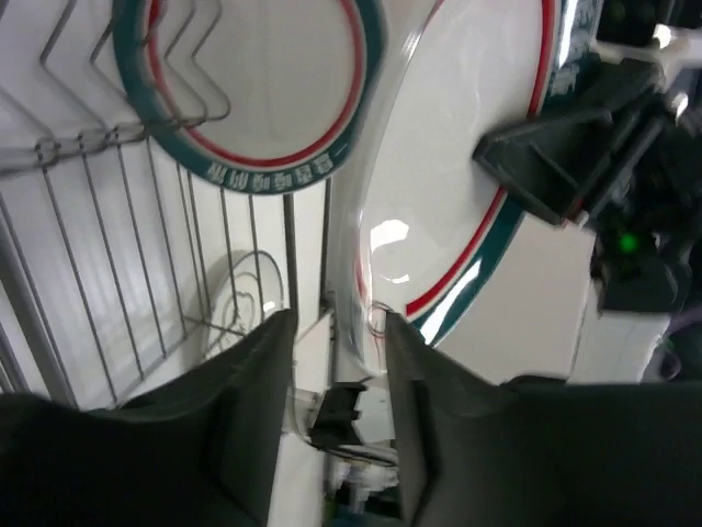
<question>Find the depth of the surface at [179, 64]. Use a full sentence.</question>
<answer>The range from the camera to the surface at [179, 64] is 0.275 metres.</answer>
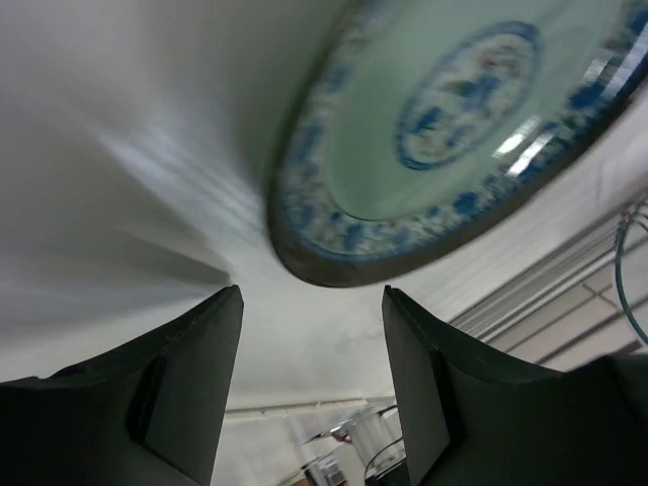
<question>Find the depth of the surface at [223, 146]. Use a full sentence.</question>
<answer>The range from the camera to the surface at [223, 146] is 0.097 metres.</answer>
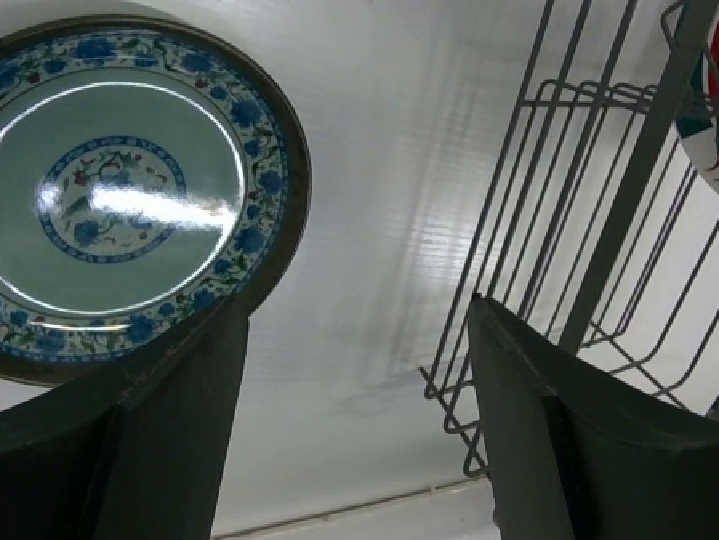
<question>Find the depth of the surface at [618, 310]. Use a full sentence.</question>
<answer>The range from the camera to the surface at [618, 310] is 0.523 metres.</answer>
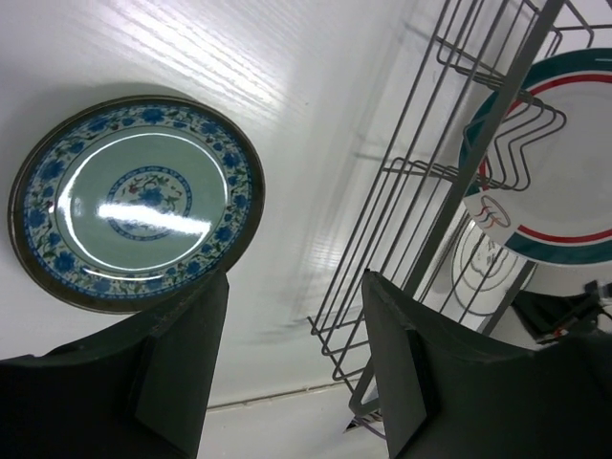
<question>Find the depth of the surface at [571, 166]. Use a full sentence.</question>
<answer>The range from the camera to the surface at [571, 166] is 0.341 metres.</answer>
